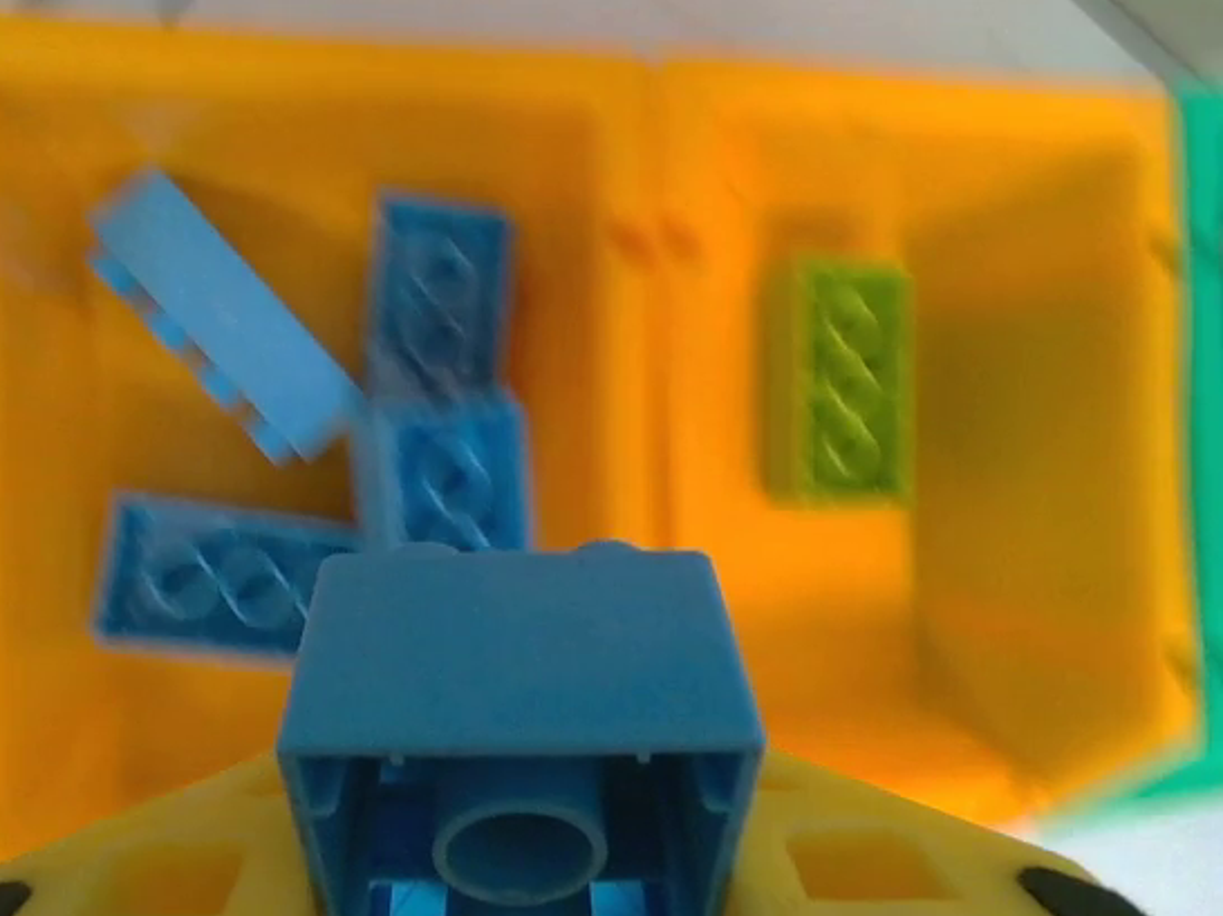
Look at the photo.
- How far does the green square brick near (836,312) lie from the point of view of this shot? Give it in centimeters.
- 23 centimeters or so.
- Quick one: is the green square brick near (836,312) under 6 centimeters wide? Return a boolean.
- True
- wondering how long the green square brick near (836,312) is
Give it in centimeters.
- Around 6 centimeters, longest side.
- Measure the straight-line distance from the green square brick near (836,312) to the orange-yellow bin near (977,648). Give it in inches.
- Roughly 4 inches in a straight line.
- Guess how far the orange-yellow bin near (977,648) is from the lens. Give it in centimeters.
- I'd estimate 23 centimeters.
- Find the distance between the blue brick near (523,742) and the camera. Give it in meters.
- 0.06 meters from the camera.
